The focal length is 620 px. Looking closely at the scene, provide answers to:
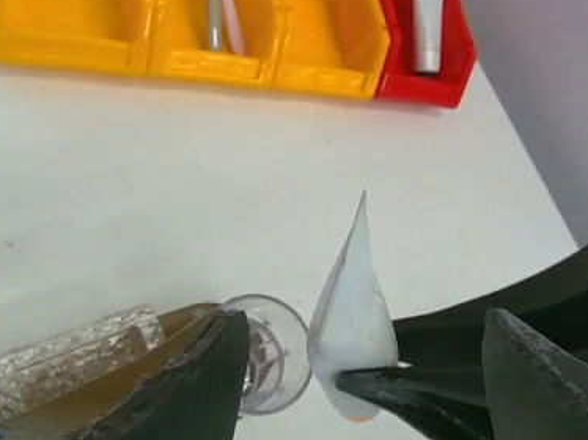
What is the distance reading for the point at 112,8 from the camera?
598 millimetres

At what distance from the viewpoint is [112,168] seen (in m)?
0.552

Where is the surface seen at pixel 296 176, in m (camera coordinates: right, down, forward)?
(0.004, -0.043, 0.629)

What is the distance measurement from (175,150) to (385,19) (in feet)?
0.861

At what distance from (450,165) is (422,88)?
100 mm

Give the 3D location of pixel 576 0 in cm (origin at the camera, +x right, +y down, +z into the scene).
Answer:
(34.7, -27.0, 73.2)

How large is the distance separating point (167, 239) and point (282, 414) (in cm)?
18.2

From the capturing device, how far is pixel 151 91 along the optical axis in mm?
595

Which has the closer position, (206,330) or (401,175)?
(206,330)

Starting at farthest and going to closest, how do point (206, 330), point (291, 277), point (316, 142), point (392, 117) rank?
point (392, 117) → point (316, 142) → point (291, 277) → point (206, 330)

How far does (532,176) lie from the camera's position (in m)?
0.786

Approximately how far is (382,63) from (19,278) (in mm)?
405

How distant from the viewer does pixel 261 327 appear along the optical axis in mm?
467

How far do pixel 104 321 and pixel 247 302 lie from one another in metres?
0.096

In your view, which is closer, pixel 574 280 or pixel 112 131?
pixel 574 280

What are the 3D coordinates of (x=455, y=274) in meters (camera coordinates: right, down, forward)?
(0.180, 0.060, 0.672)

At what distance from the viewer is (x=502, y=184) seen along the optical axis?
755 millimetres

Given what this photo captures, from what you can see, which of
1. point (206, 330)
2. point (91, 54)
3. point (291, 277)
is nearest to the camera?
point (206, 330)

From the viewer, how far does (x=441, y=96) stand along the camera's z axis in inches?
27.84

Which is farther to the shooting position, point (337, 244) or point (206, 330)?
point (337, 244)

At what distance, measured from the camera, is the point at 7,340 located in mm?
470

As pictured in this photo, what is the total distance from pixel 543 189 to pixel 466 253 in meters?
0.183

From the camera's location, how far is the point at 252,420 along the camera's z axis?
0.523 metres
